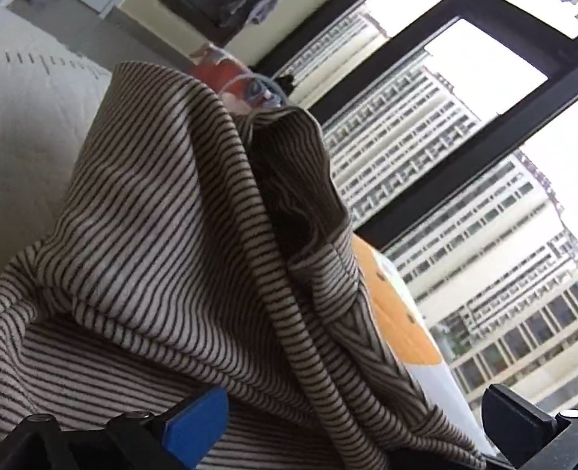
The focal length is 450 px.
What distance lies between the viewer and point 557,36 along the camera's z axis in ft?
3.669

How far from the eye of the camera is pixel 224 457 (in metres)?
0.173

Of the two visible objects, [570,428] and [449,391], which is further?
[449,391]

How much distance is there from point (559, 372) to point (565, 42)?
3.246 ft

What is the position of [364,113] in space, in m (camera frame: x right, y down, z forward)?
(0.285, -0.481, 1.704)

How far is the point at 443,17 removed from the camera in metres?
1.564

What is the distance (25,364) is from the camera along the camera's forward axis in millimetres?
132

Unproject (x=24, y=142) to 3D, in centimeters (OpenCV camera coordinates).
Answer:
(-14.0, -5.1, 20.4)

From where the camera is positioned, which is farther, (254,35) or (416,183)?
(254,35)

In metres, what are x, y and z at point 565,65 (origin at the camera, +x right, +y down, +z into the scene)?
(0.777, -0.524, 1.066)

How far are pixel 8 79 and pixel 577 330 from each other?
4.280 ft

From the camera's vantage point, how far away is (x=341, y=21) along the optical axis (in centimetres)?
216.5

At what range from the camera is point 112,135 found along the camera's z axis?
6.94 inches

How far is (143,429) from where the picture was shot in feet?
0.295

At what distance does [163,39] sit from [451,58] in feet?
4.614

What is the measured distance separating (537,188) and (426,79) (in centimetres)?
66.9

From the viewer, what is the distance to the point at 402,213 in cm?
127.4

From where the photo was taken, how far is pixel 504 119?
1.135 metres

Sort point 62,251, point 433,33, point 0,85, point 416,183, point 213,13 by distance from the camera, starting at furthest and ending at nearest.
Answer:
point 213,13, point 433,33, point 416,183, point 0,85, point 62,251

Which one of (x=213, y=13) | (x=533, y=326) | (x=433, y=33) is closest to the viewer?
(x=533, y=326)

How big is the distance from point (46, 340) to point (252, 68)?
7.725 ft

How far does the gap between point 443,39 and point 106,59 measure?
52.97 inches

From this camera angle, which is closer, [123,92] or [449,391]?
[123,92]
